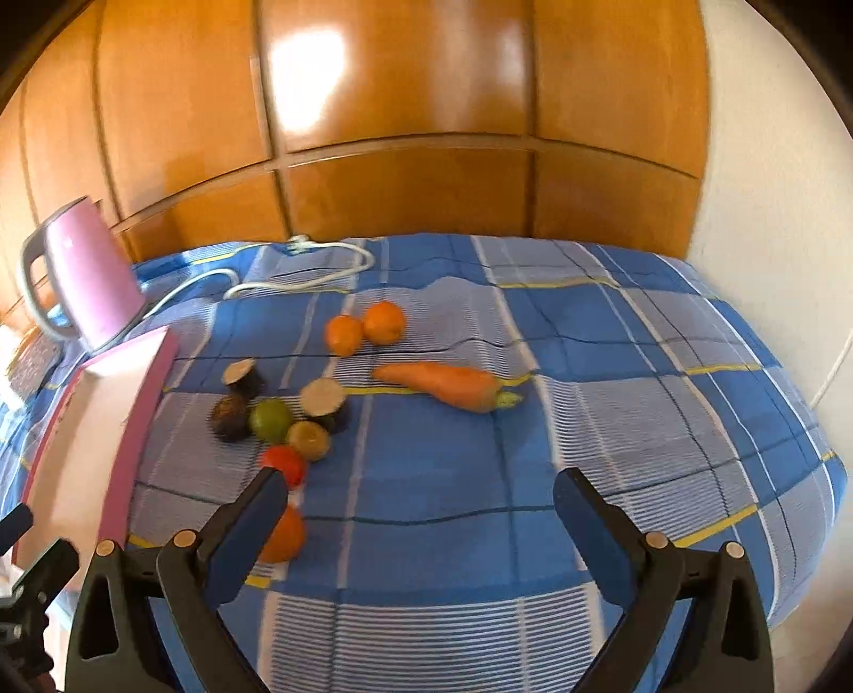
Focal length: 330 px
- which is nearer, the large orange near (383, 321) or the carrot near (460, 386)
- the carrot
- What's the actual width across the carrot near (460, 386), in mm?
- roughly 27 mm
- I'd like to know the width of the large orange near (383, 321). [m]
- roughly 0.039 m
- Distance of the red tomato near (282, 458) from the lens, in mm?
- roughly 187 mm
